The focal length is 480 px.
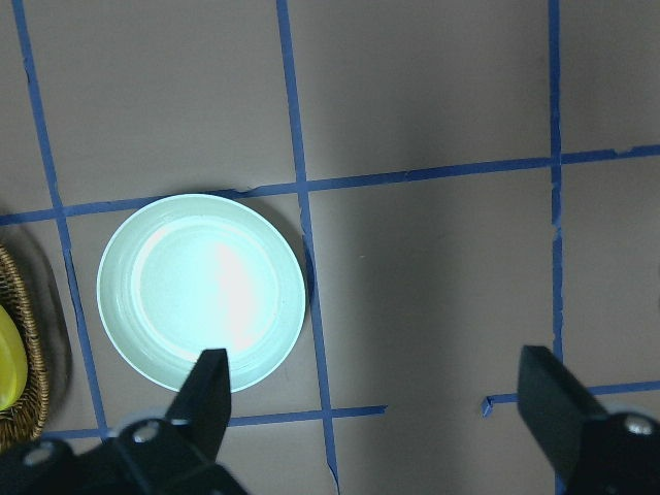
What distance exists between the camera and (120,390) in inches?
19.78

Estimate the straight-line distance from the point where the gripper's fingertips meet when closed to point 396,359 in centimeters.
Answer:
34.3

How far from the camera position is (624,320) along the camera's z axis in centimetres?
48.0

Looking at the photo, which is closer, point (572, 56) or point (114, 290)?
point (572, 56)

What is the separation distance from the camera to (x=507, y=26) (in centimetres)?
42.6

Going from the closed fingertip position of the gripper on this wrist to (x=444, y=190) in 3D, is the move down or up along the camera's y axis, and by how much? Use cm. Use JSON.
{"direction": "up", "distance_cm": 9.0}

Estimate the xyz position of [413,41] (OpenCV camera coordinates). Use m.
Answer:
(0.067, -0.182, 0.430)

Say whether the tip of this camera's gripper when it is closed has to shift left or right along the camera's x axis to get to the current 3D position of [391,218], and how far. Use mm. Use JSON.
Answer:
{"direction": "right", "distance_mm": 39}

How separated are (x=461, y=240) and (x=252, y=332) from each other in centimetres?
22.4

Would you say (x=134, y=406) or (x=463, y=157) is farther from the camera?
(x=134, y=406)

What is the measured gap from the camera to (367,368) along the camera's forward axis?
493mm

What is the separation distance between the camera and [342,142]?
0.449 metres

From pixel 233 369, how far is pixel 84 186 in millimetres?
229

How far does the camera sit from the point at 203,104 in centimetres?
44.4

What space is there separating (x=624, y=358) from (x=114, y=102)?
1.825 ft

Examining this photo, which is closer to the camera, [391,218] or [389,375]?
[391,218]

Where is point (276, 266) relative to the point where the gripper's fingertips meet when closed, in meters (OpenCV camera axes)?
(-0.070, -0.018, 0.301)

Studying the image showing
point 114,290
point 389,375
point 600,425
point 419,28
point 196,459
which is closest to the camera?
point 196,459

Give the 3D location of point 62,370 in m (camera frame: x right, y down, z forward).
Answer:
(-0.285, 0.130, 0.498)

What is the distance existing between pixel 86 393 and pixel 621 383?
0.554 m

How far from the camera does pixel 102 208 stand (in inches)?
18.29

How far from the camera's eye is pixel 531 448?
50.8 centimetres

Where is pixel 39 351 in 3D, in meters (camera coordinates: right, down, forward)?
(-0.282, 0.100, 0.453)

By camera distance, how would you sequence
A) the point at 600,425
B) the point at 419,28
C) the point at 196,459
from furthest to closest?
the point at 419,28 > the point at 600,425 > the point at 196,459

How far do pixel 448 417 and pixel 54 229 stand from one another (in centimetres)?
43.8

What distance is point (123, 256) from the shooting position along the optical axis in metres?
0.457

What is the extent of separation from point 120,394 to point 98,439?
0.060m
